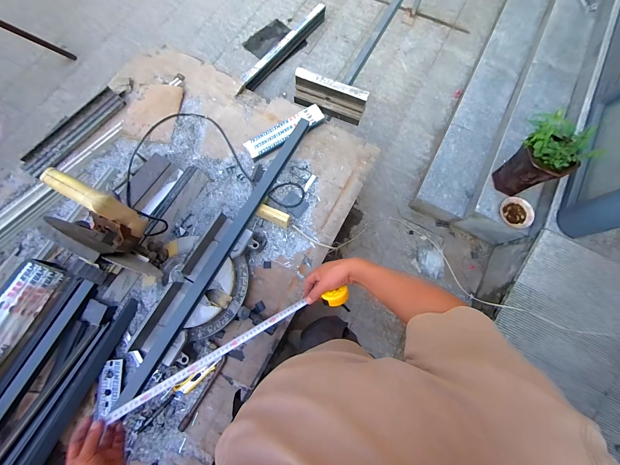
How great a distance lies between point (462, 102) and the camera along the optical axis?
1.768 metres

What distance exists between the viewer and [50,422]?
75.6cm

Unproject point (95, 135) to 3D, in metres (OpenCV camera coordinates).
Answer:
(-0.832, -0.376, 1.023)

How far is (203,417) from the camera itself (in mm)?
823

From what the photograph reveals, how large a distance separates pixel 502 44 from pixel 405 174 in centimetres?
123.9

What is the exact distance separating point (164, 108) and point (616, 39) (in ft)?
8.424

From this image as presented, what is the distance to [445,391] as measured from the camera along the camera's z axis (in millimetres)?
215

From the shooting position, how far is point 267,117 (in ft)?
3.527

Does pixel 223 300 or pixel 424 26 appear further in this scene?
pixel 424 26

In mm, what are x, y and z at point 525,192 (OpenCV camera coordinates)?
(1238, -233, 1517)

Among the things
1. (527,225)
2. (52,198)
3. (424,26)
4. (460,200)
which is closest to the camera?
(52,198)

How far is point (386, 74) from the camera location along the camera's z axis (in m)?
1.968

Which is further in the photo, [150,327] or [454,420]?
[150,327]

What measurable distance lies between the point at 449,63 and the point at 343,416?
8.258 feet

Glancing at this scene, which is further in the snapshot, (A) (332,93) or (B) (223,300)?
(A) (332,93)

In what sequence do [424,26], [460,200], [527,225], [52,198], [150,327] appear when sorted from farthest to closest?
[424,26] > [460,200] > [527,225] > [52,198] > [150,327]

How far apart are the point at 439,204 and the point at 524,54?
139.1 centimetres

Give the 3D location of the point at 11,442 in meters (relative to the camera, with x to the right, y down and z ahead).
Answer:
(-0.859, 0.606, 0.760)

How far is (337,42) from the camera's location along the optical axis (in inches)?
79.98

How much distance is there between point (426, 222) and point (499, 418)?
5.266 ft

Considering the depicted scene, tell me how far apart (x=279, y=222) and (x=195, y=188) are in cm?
34.0

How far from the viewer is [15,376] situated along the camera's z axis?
800mm

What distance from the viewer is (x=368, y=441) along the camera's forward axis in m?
0.221
